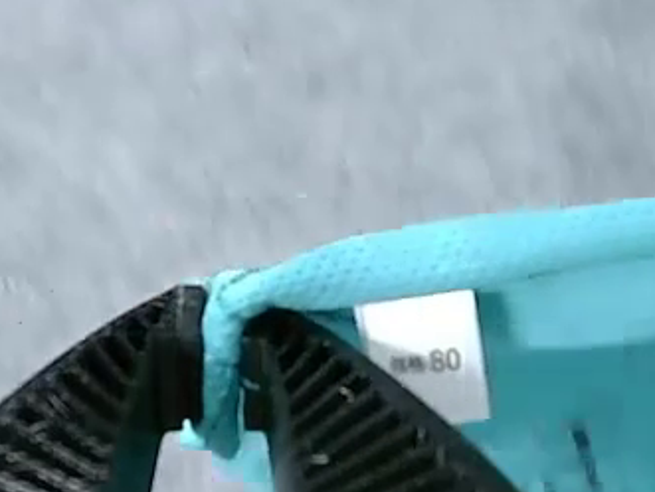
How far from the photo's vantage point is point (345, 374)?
0.359 ft

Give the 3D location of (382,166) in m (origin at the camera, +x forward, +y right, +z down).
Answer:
(0.283, 0.017, -0.025)

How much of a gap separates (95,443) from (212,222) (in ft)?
0.667

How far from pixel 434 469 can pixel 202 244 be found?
0.684 ft

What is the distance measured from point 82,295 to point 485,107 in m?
0.146

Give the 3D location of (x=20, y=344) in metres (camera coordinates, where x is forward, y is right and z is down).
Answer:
(0.301, -0.103, 0.033)

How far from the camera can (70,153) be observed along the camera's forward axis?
0.328 metres

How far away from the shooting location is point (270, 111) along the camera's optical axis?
0.305 metres

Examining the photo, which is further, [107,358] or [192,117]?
[192,117]

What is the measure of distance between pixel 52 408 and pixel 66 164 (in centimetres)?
24.1

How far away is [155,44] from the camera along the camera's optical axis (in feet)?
1.095

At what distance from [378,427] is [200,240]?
203 mm

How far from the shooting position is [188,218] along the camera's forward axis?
11.80 inches

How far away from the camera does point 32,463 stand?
9.1cm

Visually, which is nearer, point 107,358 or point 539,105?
point 107,358

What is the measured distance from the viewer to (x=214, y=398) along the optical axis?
12.1 centimetres

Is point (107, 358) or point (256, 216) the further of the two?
point (256, 216)

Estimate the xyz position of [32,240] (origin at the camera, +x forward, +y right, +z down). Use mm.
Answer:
(317, -106, -2)

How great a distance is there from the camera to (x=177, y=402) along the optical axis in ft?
0.387

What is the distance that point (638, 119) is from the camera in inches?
10.31

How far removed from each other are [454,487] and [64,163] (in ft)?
0.869
